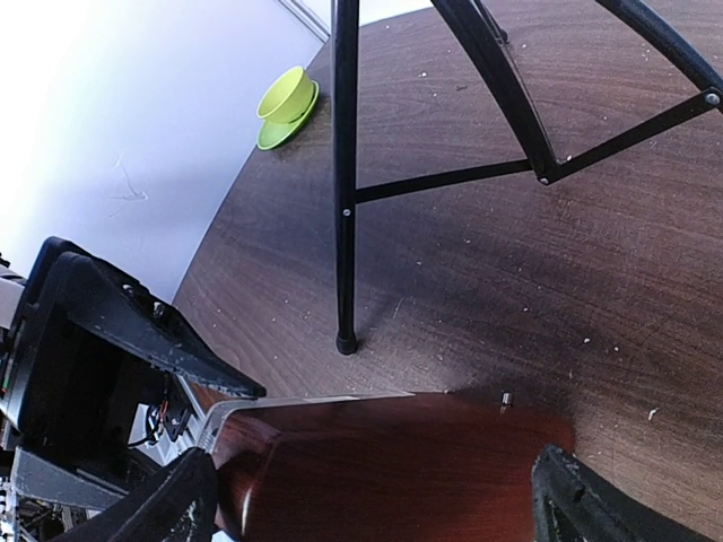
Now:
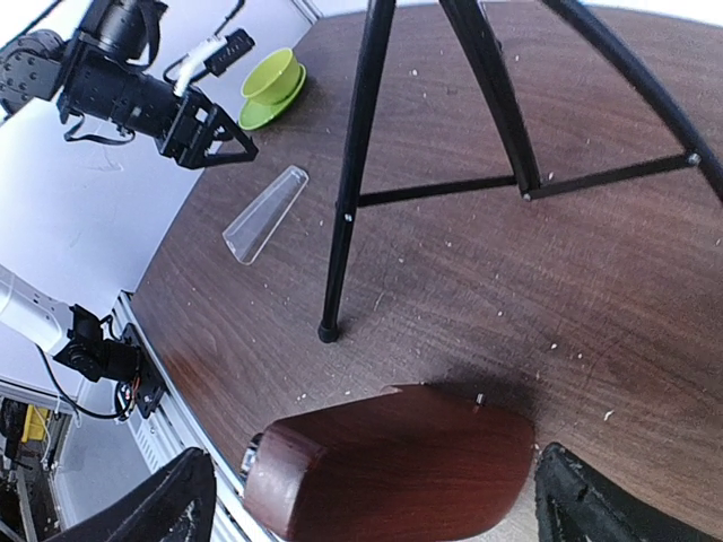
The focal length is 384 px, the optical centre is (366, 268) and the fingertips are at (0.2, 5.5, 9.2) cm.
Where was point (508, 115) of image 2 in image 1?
[506, 85]
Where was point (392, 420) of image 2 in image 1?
[385, 413]
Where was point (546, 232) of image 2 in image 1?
[569, 217]
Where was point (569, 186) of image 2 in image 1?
[586, 161]
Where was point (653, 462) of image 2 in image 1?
[707, 464]
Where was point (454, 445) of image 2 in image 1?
[460, 440]
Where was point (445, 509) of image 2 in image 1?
[462, 520]
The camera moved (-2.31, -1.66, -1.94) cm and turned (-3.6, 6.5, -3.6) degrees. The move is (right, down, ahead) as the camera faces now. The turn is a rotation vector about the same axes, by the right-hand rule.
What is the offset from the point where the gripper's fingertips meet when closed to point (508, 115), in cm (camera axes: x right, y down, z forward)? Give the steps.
Same point in image 1: (506, 85)
Lens distortion: too large to triangulate
Depth by eye: about 21.8 cm
Right of the camera: about 9.0 cm
Down from the camera: about -9.7 cm
Offset = (right, down, depth) - fingertips = (9.0, -9.7, 21.8) - (0.2, 5.5, 9.2) = (8.8, -15.2, 12.6) cm
Is that point where the fingertips would close? no
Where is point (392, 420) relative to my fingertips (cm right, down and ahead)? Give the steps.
Same point in image 1: (385, 413)
Lens distortion: small
Corrected for the turn = (385, 413) rotated by (3.6, -6.5, 3.6) degrees = (333, 386)
Parallax in x = 333 - 392 = -59 px
Pixels from centre = 333 - 366 = -33 px
Depth = (focal length * move right - pixels from centre * move ahead) / parallax = (384 * (-2.31) - (-33) * (-1.94)) / (-59) = (-887.04 - 64.02) / (-59) = -951.06 / (-59) = 16.1 cm
Right of the camera: about 1.1 cm
Down from the camera: about 6.7 cm
Offset = (right, down, depth) - fingertips = (1.1, 6.7, 16.1) - (0.2, 5.5, 9.2) = (0.9, 1.2, 6.9) cm
Is that point where the fingertips would close? no
